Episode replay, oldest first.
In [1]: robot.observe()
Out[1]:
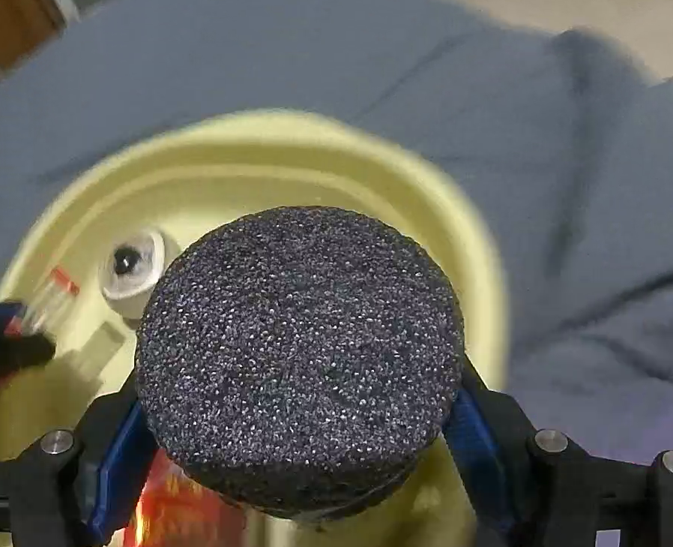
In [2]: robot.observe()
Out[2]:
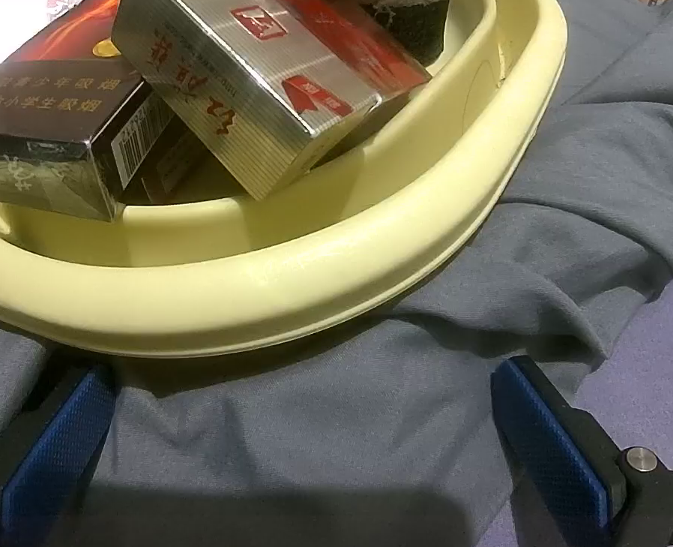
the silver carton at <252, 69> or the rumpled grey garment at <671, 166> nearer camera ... silver carton
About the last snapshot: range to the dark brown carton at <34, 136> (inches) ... 3.2
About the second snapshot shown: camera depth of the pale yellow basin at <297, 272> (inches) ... 3.5
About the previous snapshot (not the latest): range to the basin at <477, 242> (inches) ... 6.8
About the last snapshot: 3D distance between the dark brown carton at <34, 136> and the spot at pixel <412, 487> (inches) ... 4.6
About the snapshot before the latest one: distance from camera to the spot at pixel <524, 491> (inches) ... 2.8
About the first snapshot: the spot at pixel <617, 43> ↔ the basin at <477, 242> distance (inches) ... 56.6
